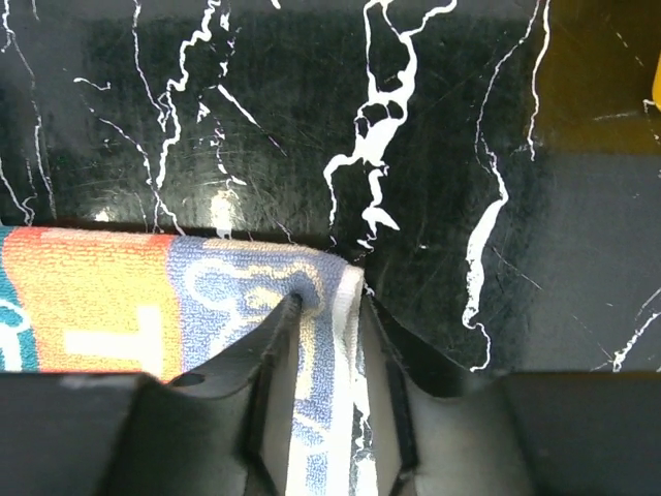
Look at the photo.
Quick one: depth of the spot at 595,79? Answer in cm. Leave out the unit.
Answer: 12.4
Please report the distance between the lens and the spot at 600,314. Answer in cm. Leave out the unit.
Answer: 14.5
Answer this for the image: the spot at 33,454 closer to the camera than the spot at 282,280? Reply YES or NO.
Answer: YES
